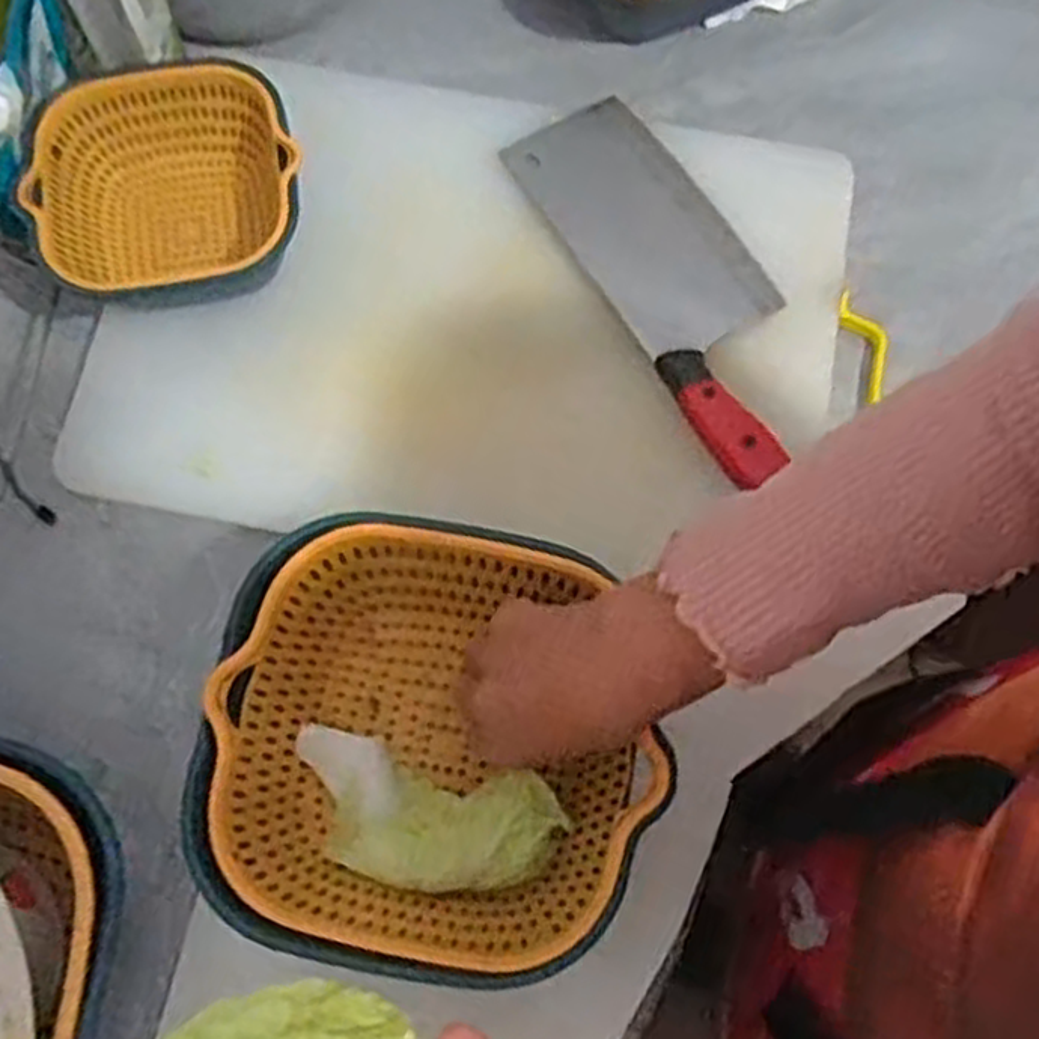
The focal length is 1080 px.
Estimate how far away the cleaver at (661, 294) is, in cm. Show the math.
Edges: (547, 125), (788, 463)
Real span ≈ 25.5 cm
Span in the image = √((788 − 547)² + (463 − 125)²) = 415 px
Depth = focal length × real span ÷ span in the image = 1080 × 25.5 ÷ 415 = 66.4 cm
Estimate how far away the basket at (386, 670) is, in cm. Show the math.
Edges: (190, 756), (675, 756)
Real span ≈ 24.6 cm
Span in the image = 675 − 190 = 485 px
Depth = focal length × real span ÷ span in the image = 1080 × 24.6 ÷ 485 = 54.8 cm
